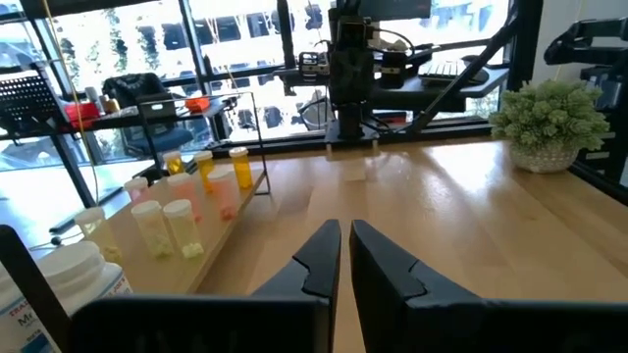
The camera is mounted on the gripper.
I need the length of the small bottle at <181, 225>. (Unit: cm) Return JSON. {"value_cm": 6.5}
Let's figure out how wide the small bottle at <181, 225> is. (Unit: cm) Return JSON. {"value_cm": 2.7}
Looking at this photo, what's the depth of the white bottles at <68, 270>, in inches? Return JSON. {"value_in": 8.2}
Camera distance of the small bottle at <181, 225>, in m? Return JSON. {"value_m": 0.341}
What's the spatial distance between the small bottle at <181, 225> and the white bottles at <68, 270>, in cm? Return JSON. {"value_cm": 13.3}
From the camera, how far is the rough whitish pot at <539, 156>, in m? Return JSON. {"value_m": 0.501}
